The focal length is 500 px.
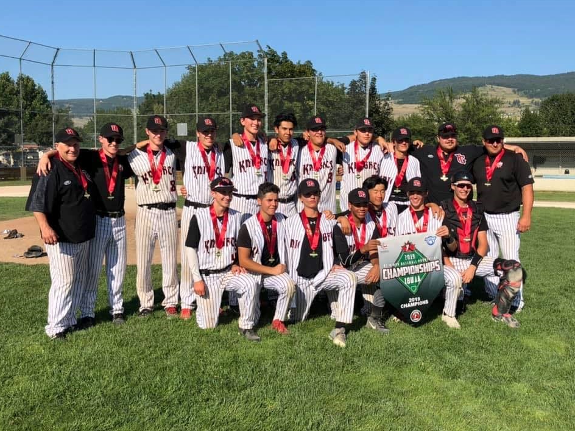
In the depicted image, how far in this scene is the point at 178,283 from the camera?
229 inches

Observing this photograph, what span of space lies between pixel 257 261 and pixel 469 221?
94.7 inches

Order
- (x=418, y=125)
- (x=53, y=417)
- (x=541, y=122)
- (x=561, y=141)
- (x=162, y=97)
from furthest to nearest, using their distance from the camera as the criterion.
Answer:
1. (x=541, y=122)
2. (x=418, y=125)
3. (x=561, y=141)
4. (x=162, y=97)
5. (x=53, y=417)

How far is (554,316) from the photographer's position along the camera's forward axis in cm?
567

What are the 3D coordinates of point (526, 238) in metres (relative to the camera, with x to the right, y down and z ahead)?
(5.29, 0.52, 11.16)

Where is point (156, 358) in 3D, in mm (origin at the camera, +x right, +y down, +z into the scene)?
(-1135, 1240, 4358)

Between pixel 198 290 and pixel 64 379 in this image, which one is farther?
pixel 198 290

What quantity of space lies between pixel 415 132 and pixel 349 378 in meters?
55.0

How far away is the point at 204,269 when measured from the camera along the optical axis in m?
5.25

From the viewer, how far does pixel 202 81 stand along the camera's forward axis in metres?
23.4

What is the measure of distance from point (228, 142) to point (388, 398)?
3414 mm

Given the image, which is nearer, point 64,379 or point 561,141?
point 64,379

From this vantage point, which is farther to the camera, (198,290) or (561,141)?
(561,141)

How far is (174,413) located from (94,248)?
2.27 metres

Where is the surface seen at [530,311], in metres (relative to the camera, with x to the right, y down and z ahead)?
(2.83, 1.12, 5.87)

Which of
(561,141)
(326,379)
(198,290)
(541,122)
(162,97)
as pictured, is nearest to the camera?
(326,379)

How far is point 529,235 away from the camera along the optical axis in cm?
1169

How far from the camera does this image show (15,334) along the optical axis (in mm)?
4884

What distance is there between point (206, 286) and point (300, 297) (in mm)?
984

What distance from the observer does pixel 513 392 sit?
12.7ft

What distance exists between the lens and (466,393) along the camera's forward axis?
3.84 metres

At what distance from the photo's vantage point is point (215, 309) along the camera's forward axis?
17.0ft

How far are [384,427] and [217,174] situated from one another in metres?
3.29
